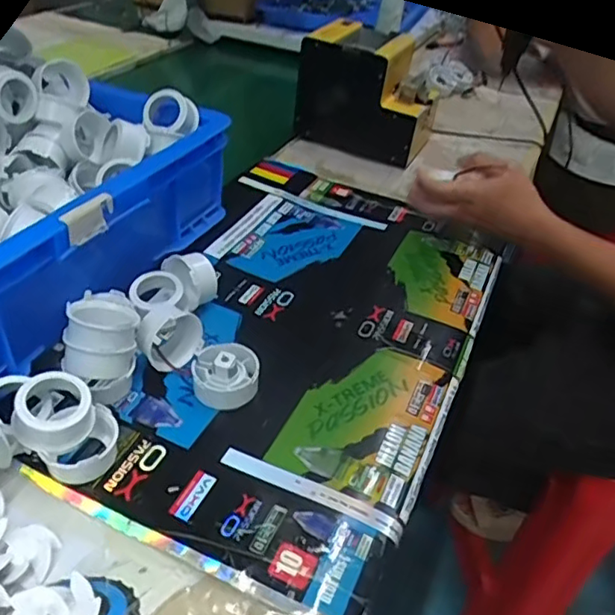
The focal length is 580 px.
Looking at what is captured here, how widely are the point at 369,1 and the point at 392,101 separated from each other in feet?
2.478

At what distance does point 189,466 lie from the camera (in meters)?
0.430

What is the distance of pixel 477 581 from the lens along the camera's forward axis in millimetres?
976

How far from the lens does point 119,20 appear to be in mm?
1386

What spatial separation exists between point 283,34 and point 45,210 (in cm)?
90.6

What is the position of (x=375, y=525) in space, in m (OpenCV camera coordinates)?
(0.046, 0.149, 0.400)

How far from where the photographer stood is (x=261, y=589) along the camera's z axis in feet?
1.177

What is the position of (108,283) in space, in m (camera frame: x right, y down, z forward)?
(-0.191, -0.023, 0.560)

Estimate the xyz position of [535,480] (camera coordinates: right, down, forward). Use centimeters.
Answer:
(30.8, 23.3, 78.8)

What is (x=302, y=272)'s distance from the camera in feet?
2.047

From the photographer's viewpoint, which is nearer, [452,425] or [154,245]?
[154,245]

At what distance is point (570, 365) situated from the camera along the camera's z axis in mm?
724

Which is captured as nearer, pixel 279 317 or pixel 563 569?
pixel 279 317

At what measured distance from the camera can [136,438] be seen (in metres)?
0.447

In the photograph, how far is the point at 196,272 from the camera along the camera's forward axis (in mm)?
533

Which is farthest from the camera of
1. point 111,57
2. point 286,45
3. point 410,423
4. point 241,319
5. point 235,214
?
point 286,45

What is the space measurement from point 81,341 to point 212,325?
143mm

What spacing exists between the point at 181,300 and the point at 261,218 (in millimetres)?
189

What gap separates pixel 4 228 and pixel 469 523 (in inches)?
35.08

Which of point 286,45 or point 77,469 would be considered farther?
point 286,45

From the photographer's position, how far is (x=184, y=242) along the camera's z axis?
619 millimetres

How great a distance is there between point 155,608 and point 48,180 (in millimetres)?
372

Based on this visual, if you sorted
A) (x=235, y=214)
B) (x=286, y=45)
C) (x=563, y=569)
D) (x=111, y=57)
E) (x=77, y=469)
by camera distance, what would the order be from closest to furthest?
(x=77, y=469) < (x=235, y=214) < (x=563, y=569) < (x=111, y=57) < (x=286, y=45)
